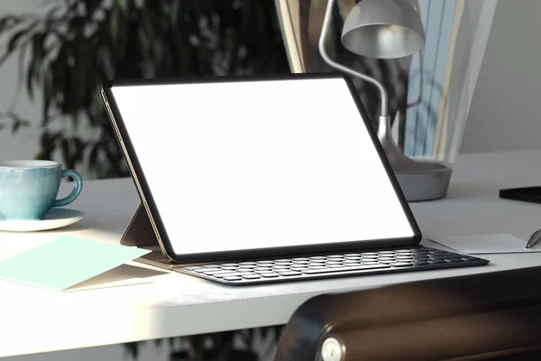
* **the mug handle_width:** 0.03 m
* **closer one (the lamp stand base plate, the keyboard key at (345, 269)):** The keyboard key
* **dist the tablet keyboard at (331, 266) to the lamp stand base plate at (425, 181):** 0.45 m
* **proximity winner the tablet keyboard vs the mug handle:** The tablet keyboard
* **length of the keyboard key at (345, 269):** 0.08 m
